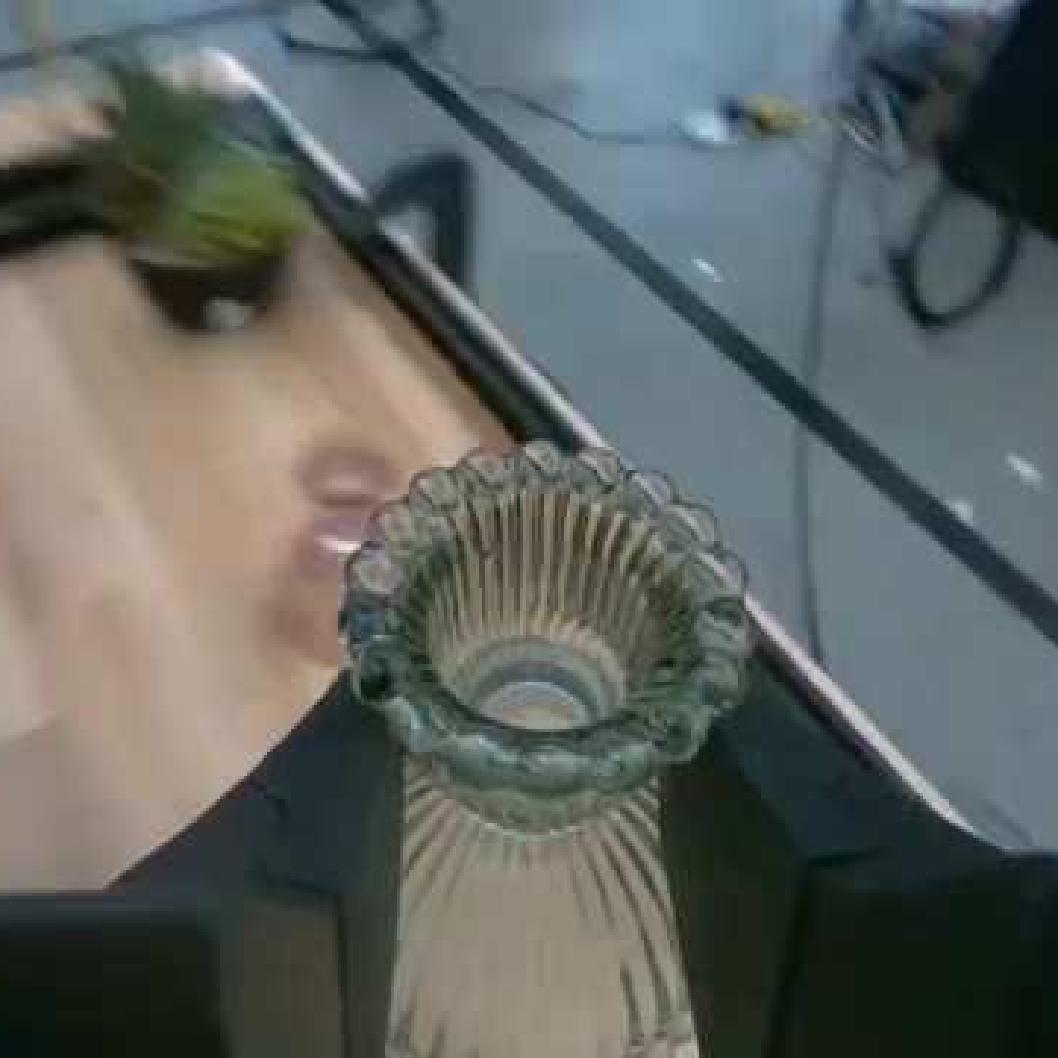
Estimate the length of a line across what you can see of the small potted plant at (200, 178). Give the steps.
Physical size ≈ 8.7 cm
Edge pixels: (115, 234), (253, 144)
Apparent size = √((253 - 115)² + (234 - 144)²) = 165 px
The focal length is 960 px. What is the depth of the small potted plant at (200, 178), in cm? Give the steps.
Distance from the camera = focal length × physical size / apparent size = 960 × 8.7 / 165 = 50.6 cm
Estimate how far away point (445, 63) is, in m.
2.555
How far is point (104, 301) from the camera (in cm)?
55.1
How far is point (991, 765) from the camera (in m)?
1.327
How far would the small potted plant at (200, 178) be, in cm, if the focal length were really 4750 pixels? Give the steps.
Distance from the camera = focal length × physical size / apparent size = 4750 × 8.7 / 165 = 250.5 cm
